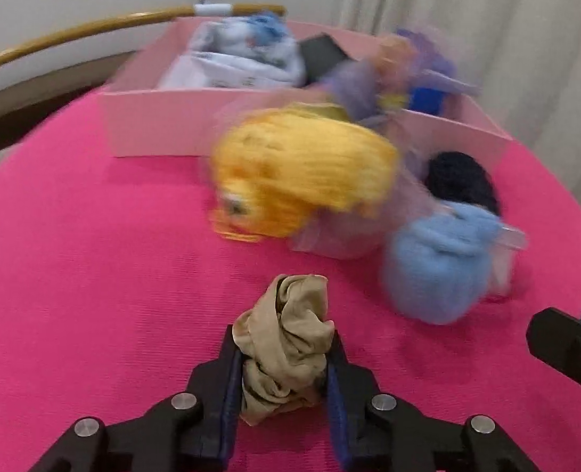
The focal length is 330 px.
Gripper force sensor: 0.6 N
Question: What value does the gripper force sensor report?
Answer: The gripper force sensor reports 0.6 N.

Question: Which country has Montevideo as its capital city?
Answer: Uruguay

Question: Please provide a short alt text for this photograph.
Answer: A dark gripper holds a small crumpled bundle above a bright pink surface, with other soft items behind it.

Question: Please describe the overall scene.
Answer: A bright pink surface fills most of the view, with a crumpled beige item between dark gripper fingers in the foreground. Behind it lie a yellow bundle, a light blue bundle and a dark object. Further back is a pale pink box containing several soft-looking items.

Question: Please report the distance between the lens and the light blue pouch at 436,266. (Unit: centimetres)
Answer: around 11.8 centimeters

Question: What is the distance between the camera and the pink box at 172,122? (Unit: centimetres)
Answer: around 18.7 centimeters

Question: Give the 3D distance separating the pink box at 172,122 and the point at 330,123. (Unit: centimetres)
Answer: around 10.9 centimeters

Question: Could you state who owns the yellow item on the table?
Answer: I cannot tell who owns the yellow item from a photograph.

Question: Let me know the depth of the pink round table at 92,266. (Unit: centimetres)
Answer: around 14.1 centimeters

